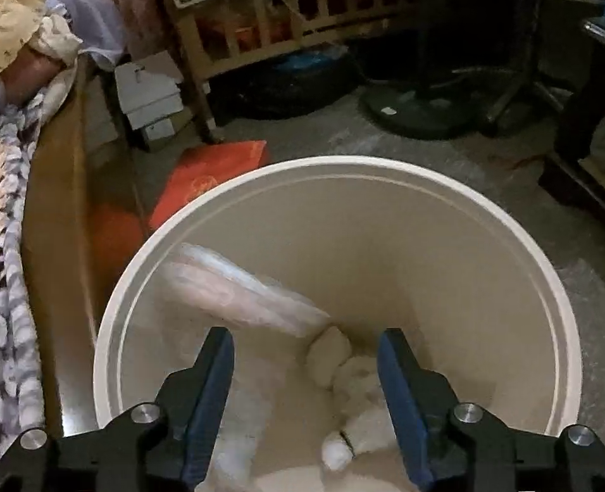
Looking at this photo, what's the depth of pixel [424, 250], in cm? Roughly 29 centimeters.
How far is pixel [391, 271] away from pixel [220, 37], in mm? Roughly 849 millimeters.
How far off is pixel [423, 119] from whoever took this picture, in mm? Roughly 976 millimeters.
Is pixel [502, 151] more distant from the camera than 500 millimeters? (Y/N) Y.
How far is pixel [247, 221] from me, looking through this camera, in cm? Roughly 28 centimeters.
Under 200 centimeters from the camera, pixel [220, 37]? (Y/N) Y.
